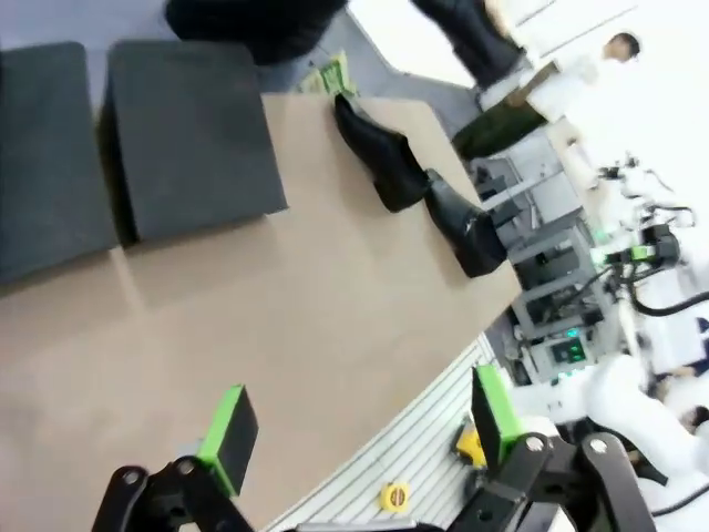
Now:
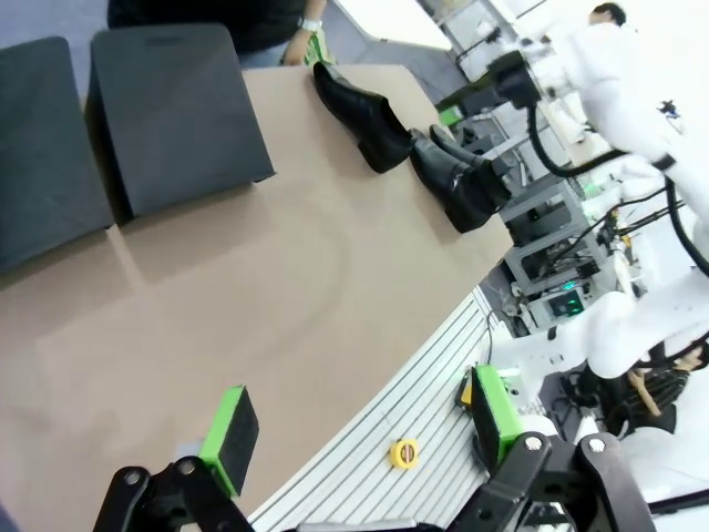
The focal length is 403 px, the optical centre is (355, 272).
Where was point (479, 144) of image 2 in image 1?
[492, 184]
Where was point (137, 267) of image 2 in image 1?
[139, 291]
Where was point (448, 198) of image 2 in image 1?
[460, 242]
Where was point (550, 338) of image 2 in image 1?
[550, 386]
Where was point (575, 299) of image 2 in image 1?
[577, 346]
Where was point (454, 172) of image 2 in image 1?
[468, 216]
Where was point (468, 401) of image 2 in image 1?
[462, 446]
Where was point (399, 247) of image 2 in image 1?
[407, 290]
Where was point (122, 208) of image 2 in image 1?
[127, 230]
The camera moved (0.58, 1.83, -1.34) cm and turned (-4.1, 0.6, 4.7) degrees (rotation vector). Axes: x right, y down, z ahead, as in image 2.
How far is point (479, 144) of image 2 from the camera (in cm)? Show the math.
In image 1: (492, 184)
Lens distortion: too large to triangulate
Depth by eye ~ 273.3 cm
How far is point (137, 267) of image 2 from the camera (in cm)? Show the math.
In image 1: (139, 291)
Lens distortion: too large to triangulate
Depth by eye ~ 43.8 cm
